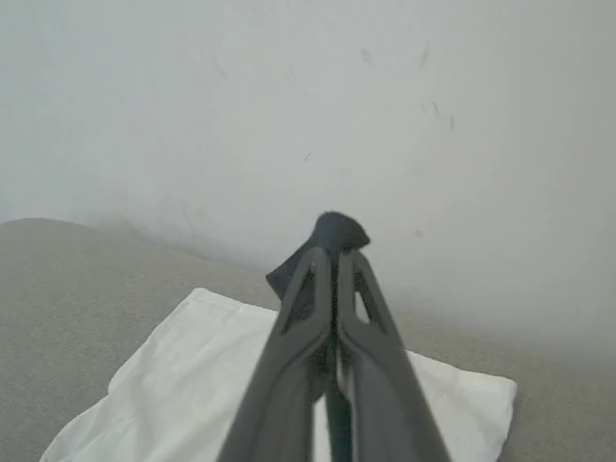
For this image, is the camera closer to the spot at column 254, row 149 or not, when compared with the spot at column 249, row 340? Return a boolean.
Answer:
False
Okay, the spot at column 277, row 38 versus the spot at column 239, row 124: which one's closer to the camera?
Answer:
spot at column 277, row 38
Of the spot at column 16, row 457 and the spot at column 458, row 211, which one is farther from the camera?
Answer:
spot at column 458, row 211
